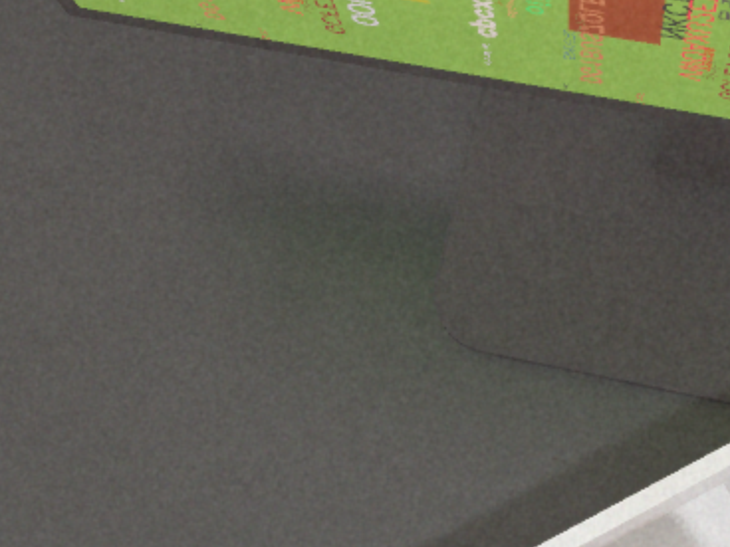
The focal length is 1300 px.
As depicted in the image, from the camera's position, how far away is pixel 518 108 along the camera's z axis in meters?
0.57

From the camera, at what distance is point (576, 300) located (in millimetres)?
540

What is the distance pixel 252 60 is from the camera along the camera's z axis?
60.6cm

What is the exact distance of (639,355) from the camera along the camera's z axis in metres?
0.53

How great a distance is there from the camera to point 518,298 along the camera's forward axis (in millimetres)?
544

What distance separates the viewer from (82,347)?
1.902 feet

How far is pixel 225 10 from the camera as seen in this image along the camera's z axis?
47.4 cm

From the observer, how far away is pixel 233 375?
1.854 feet
